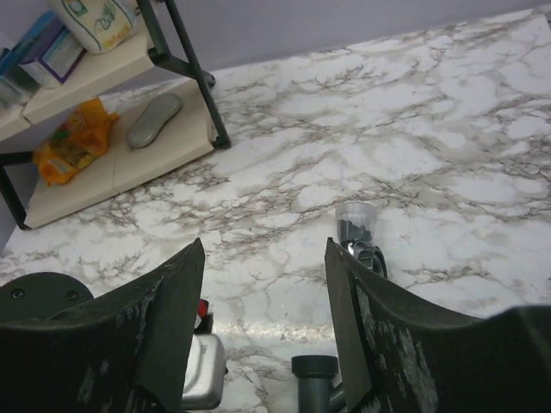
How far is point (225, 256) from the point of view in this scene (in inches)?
21.99

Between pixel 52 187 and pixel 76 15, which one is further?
pixel 52 187

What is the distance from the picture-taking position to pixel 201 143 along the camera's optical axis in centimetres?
65.9

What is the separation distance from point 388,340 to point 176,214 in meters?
0.611

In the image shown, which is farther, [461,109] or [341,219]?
[461,109]

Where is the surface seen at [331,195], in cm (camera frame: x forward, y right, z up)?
(55.0, 8.6, 2.0)

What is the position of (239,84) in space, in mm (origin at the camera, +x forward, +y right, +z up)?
(770, -87, 282)

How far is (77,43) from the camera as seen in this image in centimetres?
56.6

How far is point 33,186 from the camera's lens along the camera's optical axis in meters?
0.828

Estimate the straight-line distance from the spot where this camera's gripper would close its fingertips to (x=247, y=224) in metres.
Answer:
0.430

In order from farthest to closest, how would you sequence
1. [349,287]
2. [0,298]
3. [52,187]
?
[52,187] > [0,298] > [349,287]

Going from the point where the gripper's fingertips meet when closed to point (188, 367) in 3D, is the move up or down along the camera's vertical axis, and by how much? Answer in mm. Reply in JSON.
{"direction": "down", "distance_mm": 81}

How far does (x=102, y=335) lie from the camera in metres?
0.064

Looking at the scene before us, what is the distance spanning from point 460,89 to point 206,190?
1.584 ft

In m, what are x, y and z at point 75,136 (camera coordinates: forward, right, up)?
(0.745, -0.451, 0.160)

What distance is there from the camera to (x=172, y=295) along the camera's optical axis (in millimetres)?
105

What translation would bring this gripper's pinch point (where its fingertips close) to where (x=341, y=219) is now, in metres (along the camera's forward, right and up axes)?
(0.322, 0.095, 0.004)

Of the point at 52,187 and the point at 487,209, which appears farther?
the point at 52,187

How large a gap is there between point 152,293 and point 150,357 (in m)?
0.016

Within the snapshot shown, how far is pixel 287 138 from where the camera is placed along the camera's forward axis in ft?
2.103

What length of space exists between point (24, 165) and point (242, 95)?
55.7cm

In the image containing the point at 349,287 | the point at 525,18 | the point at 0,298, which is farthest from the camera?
the point at 525,18

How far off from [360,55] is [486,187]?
37.9cm

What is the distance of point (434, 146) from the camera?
1.746ft

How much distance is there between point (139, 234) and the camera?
0.645 metres

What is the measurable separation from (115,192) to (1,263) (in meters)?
0.314

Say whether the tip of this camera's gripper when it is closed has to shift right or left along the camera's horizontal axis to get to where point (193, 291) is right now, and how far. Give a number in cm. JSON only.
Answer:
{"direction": "left", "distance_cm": 2.7}
